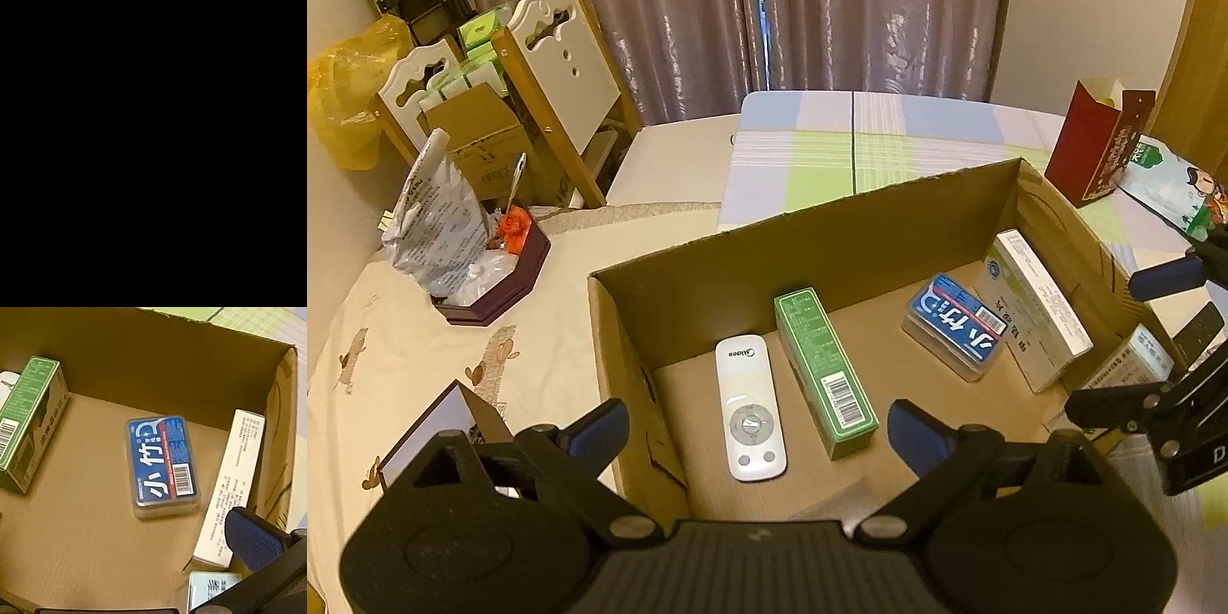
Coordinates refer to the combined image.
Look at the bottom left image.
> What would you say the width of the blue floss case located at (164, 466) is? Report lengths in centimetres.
approx. 5.1 cm
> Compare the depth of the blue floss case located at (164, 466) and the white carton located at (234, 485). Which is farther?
the blue floss case
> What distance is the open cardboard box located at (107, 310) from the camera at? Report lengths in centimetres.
approx. 26.7 cm
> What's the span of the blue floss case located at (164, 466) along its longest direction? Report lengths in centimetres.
approx. 8.7 cm
